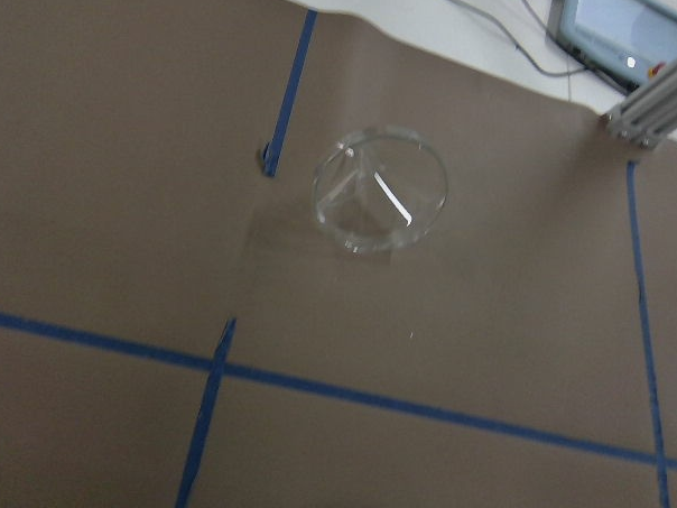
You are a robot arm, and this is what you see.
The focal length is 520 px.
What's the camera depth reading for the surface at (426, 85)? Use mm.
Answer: Approximately 496 mm.
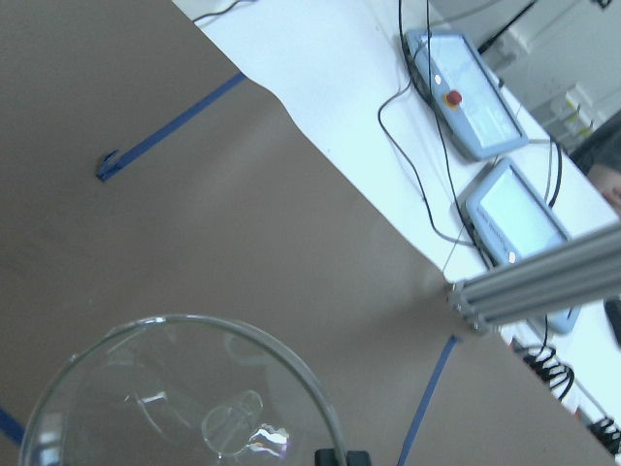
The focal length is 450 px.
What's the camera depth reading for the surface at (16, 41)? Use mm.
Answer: Approximately 414 mm.
